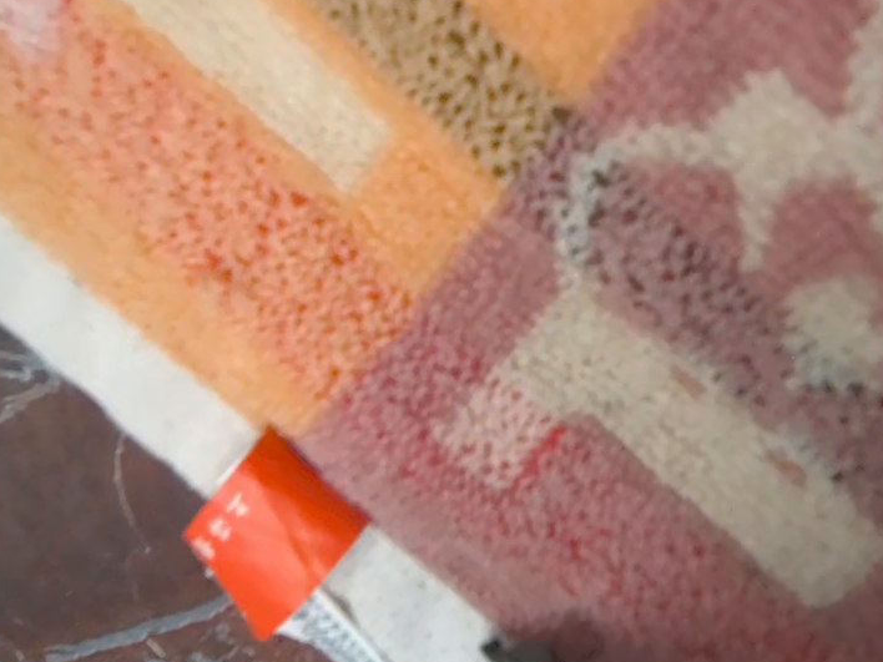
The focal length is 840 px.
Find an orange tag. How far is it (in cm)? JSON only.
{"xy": [275, 530], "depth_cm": 9.5}
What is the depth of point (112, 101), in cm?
8.5
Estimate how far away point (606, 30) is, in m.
0.070
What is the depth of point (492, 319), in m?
0.083
